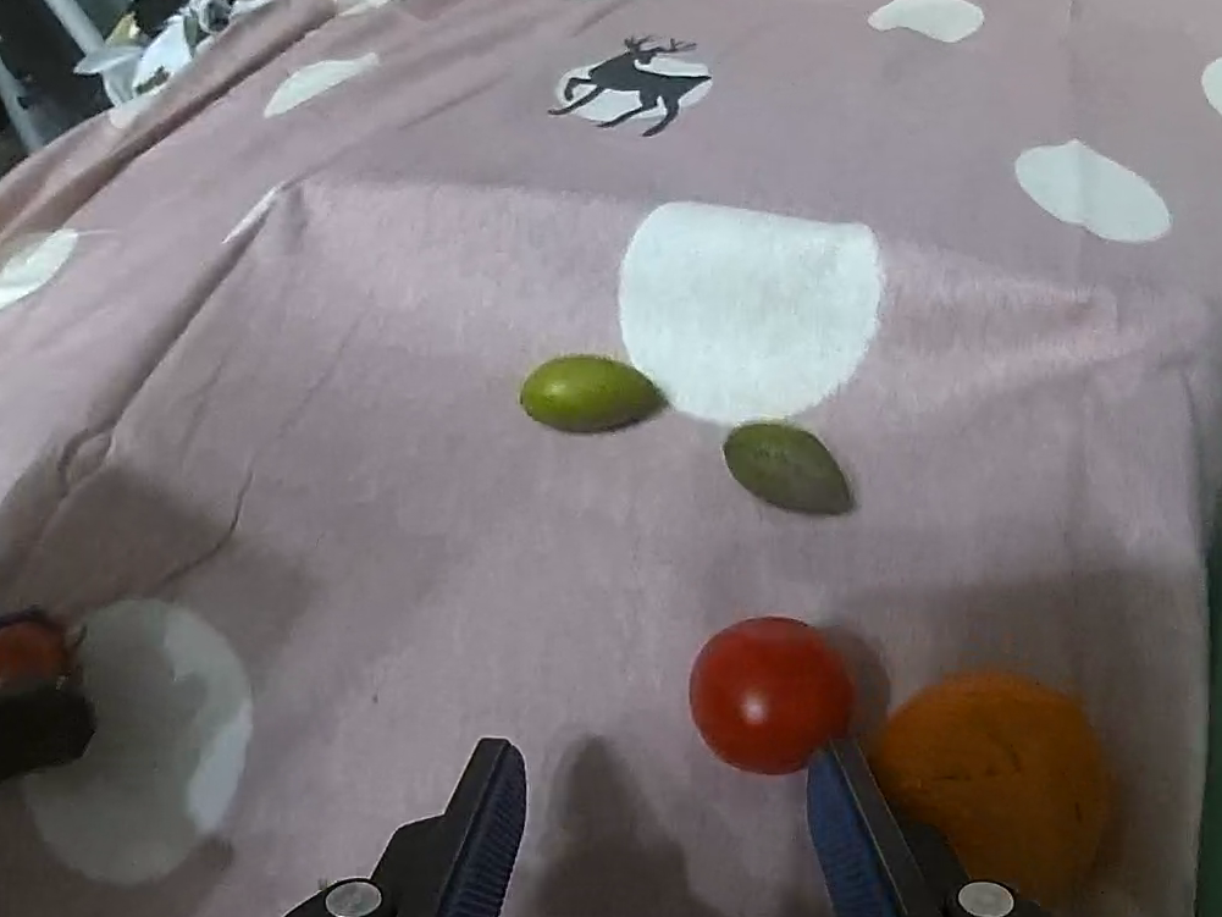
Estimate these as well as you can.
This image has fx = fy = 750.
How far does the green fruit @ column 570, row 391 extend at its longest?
0.035 m

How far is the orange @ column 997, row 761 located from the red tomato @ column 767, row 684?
0.042 m

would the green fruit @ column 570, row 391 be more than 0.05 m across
Nope

